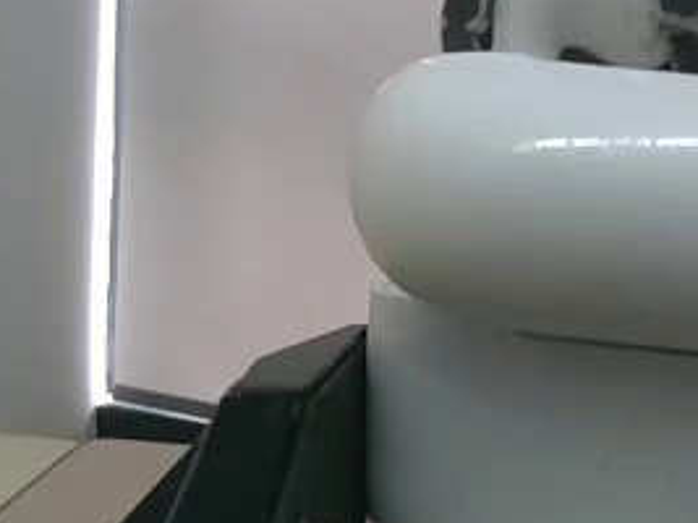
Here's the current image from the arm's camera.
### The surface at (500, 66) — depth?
roughly 8.0 centimeters

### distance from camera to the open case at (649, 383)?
roughly 8.4 centimeters

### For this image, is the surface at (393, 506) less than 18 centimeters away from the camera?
yep

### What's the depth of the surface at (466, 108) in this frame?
roughly 7.7 centimeters

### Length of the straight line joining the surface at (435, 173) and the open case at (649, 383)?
roughly 2.6 centimeters

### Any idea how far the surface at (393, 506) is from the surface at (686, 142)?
roughly 4.4 centimeters

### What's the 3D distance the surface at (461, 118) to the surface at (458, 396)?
roughly 2.6 centimeters

